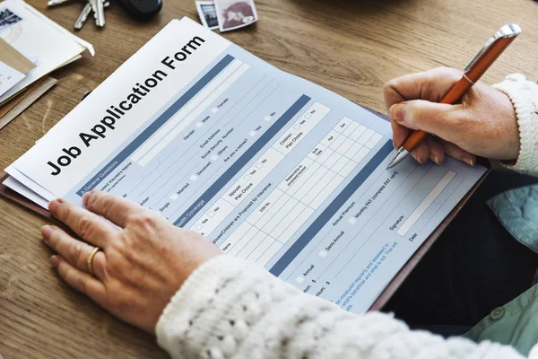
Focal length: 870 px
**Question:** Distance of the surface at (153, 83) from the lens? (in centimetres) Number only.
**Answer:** 62.0

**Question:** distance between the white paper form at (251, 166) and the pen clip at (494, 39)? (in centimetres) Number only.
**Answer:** 17.8

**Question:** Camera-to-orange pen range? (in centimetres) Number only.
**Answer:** 57.3

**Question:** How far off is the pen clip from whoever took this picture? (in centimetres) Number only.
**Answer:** 54.3

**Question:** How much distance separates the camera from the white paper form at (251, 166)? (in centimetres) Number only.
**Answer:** 58.6

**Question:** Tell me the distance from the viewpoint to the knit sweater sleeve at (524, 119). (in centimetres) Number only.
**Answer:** 57.9

